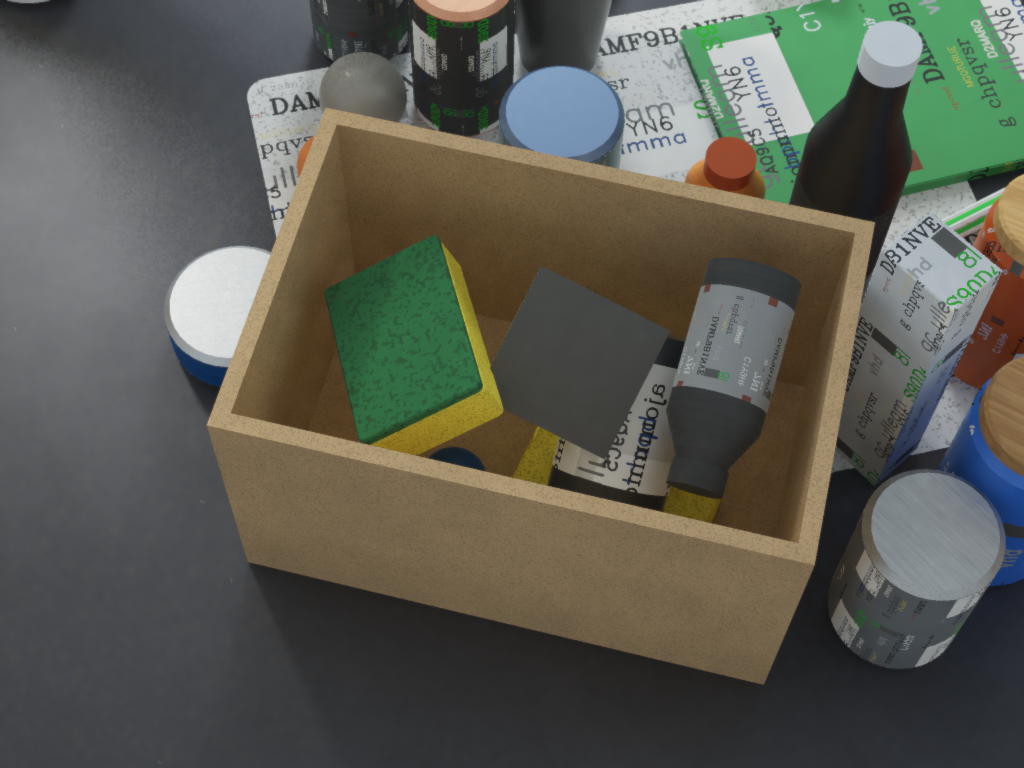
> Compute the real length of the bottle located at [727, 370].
12.2 cm
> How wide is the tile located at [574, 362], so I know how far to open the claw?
7.5 cm
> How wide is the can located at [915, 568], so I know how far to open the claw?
7.2 cm
